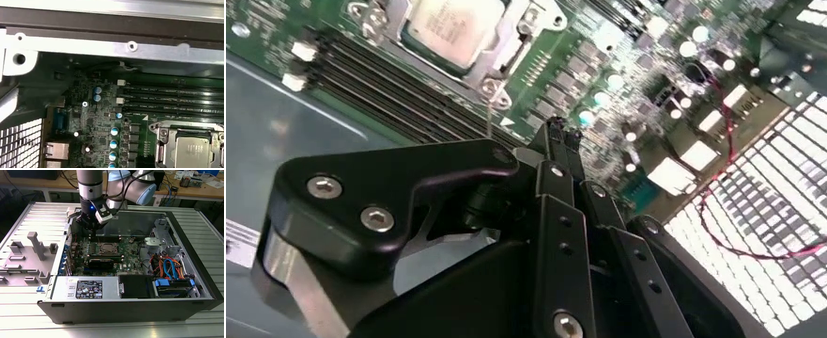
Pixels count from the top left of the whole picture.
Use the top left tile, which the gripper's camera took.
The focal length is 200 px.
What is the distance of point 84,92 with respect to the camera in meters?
0.238

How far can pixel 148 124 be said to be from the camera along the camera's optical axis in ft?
0.756

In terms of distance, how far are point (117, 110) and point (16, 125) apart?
0.327 feet

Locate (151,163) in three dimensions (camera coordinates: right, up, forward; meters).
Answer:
(0.027, -0.055, 0.132)

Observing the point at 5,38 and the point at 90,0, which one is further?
the point at 90,0

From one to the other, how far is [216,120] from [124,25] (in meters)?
0.194

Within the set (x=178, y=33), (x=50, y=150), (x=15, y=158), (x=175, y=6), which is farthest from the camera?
(x=175, y=6)

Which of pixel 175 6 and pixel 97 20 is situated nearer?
pixel 97 20

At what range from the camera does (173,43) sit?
0.085m

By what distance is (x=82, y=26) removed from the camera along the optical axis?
0.088 m

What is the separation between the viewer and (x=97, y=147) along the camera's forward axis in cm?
23.4

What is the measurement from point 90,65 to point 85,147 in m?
0.099

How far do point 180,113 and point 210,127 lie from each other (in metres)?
0.039

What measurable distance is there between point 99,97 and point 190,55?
0.155 m

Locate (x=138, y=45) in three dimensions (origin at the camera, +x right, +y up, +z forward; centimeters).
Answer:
(1.2, 1.7, 8.7)

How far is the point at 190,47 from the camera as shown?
0.278 ft

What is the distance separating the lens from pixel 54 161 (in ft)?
0.685

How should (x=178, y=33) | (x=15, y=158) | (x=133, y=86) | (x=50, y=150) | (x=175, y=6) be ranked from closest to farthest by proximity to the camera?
(x=178, y=33) < (x=15, y=158) < (x=50, y=150) < (x=133, y=86) < (x=175, y=6)

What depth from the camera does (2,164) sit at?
143 millimetres

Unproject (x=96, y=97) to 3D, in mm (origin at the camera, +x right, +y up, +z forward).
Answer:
(-17, -15, 229)

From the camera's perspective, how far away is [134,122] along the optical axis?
0.232m

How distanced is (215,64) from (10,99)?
10.3 centimetres
